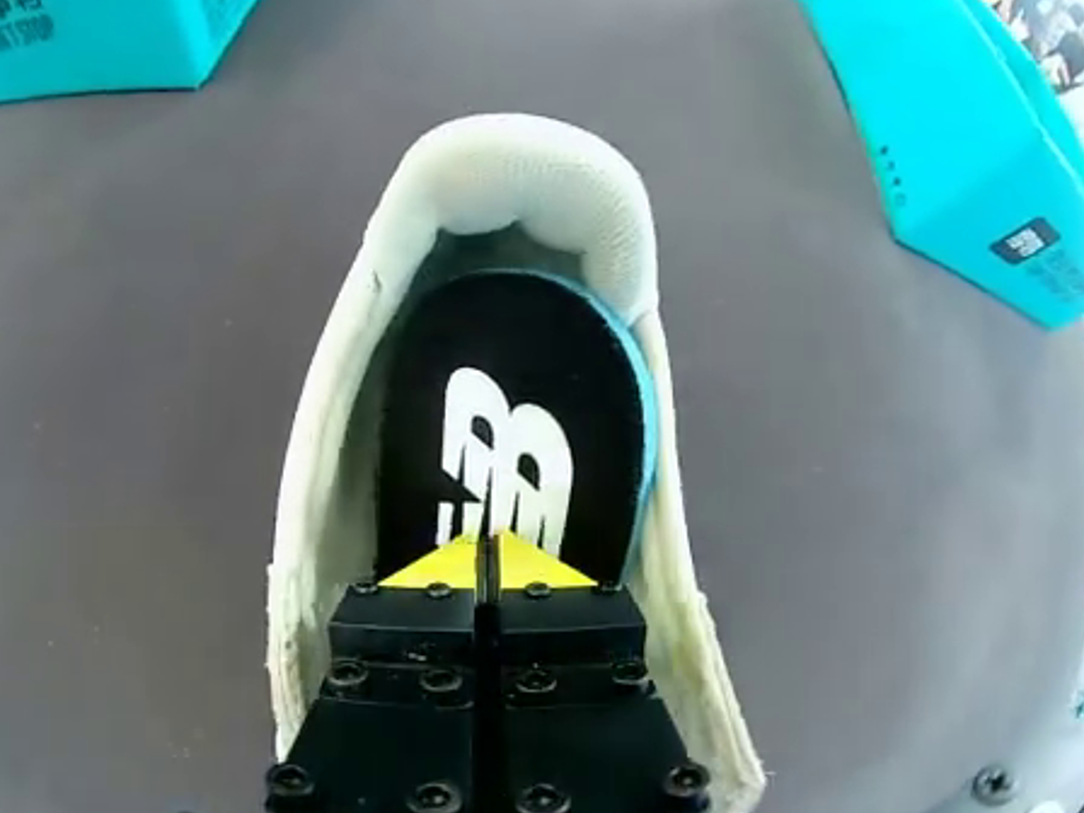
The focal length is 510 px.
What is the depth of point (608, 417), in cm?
9.0
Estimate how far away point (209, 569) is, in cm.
14.7
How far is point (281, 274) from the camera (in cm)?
18.2
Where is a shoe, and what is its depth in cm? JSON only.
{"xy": [489, 368], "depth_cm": 9.5}
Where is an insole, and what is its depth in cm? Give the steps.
Location: (516, 414)
Edges: (381, 423), (655, 426)
Size in the image = sqrt((655 - 381)**2 + (426 - 423)**2) = 274 px
Actual size ~ 5.3 cm
Depth = focal length * actual size / size in the image = 510 * 5.3 / 274 = 9.9 cm
